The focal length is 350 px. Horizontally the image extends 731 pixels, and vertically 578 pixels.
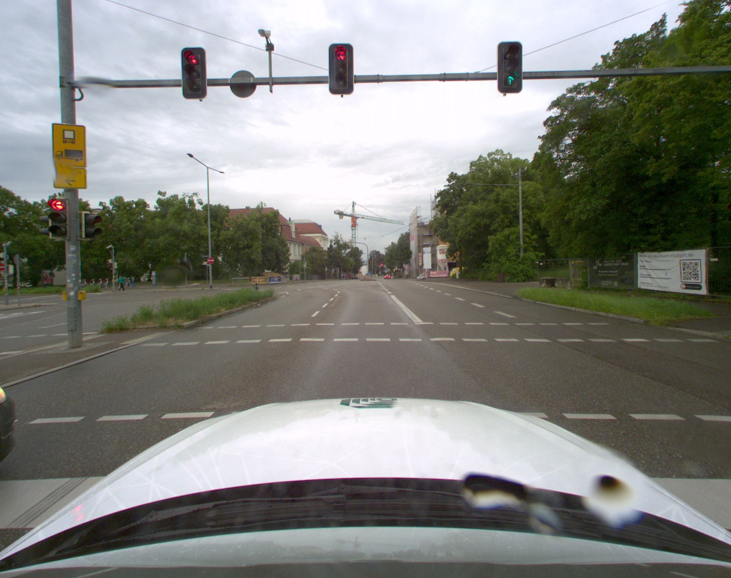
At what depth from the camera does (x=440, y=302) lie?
15775mm

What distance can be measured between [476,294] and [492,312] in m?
8.10

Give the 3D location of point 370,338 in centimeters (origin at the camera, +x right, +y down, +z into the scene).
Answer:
(10, 104, 757)

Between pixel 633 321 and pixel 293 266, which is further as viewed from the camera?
pixel 293 266

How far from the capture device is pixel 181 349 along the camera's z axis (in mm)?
7077

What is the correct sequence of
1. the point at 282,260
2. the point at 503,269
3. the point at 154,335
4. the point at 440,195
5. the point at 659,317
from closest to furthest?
the point at 154,335 < the point at 659,317 < the point at 503,269 < the point at 440,195 < the point at 282,260

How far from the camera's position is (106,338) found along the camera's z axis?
8631 mm

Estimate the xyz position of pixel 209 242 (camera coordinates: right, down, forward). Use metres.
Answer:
(-23.18, -6.88, 51.16)

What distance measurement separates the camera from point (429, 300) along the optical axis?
56.1 feet

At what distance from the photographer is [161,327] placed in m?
9.89

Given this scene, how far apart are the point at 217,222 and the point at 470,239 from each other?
41700mm

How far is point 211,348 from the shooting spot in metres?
7.03

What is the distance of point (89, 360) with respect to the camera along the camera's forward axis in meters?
6.41

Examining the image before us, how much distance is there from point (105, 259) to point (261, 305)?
4556 centimetres

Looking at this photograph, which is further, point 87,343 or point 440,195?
point 440,195

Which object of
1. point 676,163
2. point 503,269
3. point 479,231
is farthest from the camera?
point 479,231

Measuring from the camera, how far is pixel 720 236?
49.1 ft

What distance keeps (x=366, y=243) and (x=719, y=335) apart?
47.7 meters

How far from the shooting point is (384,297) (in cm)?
1934

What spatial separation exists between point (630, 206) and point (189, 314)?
18.7 m

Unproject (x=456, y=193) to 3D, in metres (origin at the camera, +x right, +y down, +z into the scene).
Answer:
(11.39, -11.76, 42.82)

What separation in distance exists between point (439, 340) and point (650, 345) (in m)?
4.14

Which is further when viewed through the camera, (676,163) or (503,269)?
(503,269)
